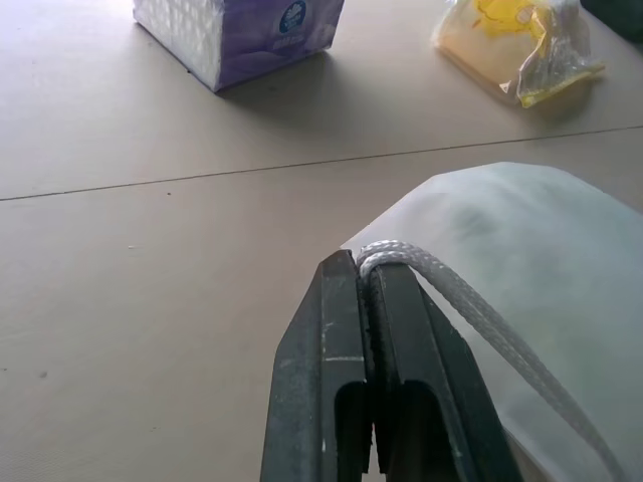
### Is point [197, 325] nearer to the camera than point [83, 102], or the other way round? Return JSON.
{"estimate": "point [197, 325]"}

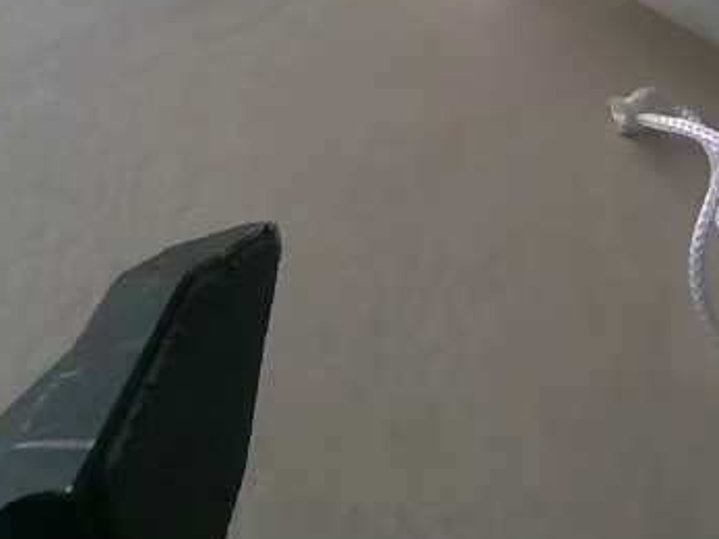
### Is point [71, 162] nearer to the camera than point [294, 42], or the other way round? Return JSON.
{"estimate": "point [71, 162]"}

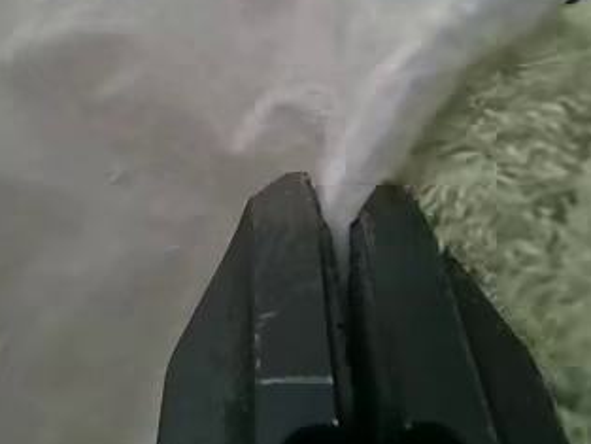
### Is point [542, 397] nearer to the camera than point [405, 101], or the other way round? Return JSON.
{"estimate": "point [542, 397]"}

